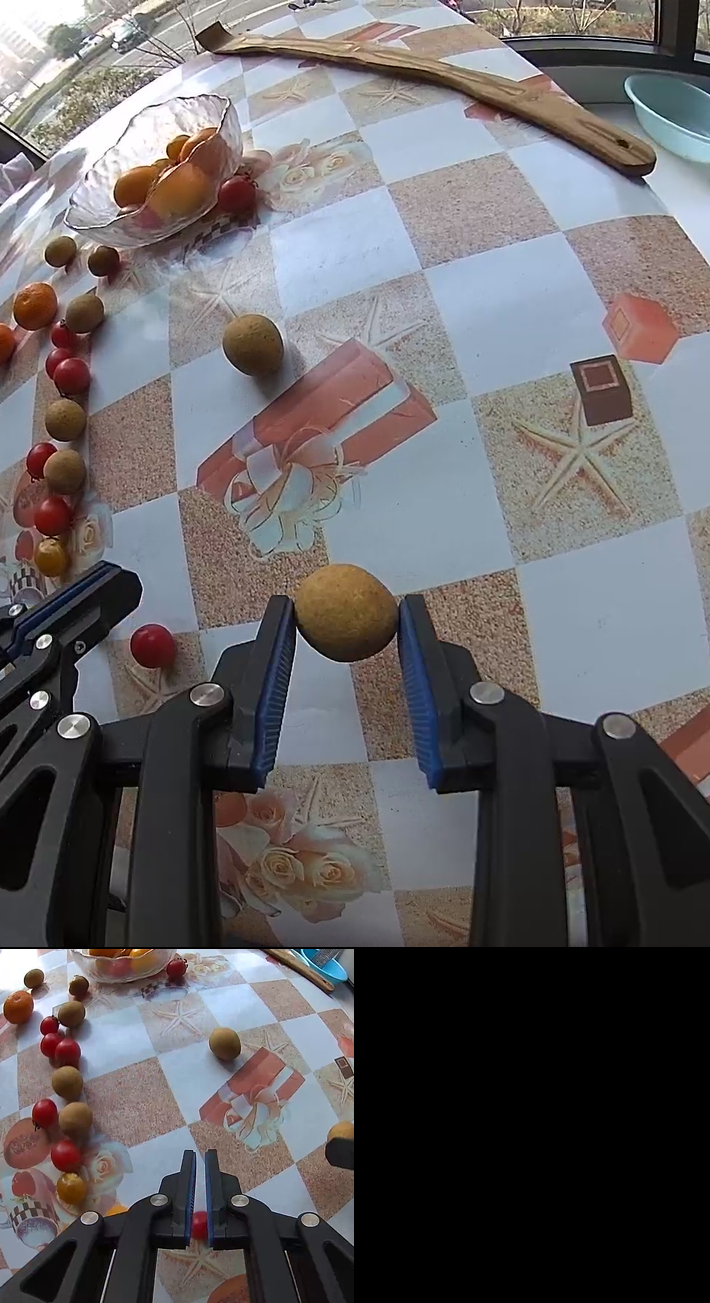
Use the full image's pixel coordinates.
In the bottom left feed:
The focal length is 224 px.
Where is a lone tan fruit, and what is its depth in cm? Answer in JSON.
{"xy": [224, 1043], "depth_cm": 17.2}
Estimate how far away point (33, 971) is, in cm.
17.8
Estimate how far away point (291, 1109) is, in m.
0.18
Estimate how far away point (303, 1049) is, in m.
0.21
